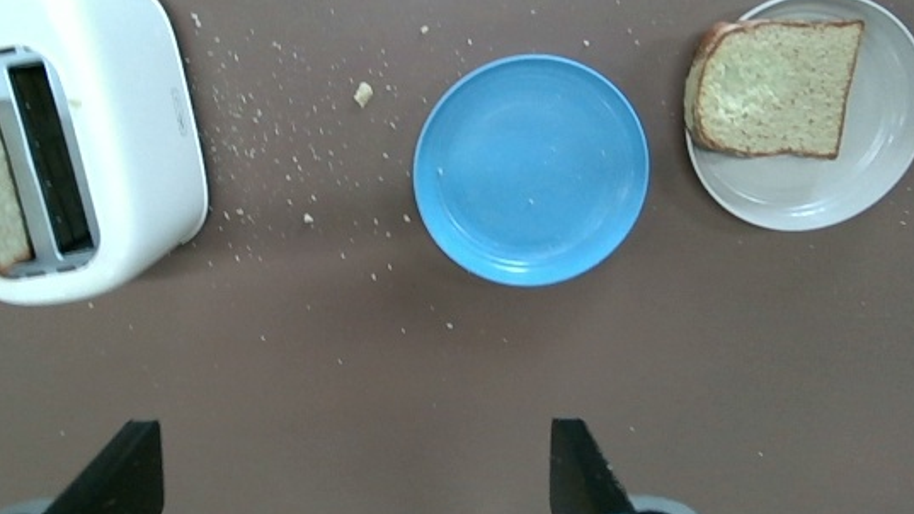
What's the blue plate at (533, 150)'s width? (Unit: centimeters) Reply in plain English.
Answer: The physical width of the blue plate at (533, 150) comes out to 19.6 cm.
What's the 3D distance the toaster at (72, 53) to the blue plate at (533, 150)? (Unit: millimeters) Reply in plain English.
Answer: The distance of the toaster at (72, 53) from the blue plate at (533, 150) is about 361 mm.
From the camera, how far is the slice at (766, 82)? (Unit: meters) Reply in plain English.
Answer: The depth of the slice at (766, 82) is 0.523 m.
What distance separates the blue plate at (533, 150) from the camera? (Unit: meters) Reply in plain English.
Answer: In camera coordinates, the blue plate at (533, 150) has a depth of 0.569 m.
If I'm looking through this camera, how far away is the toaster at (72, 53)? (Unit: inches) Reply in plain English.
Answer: The camera sees the toaster at (72, 53) at a depth of 16.2 in.
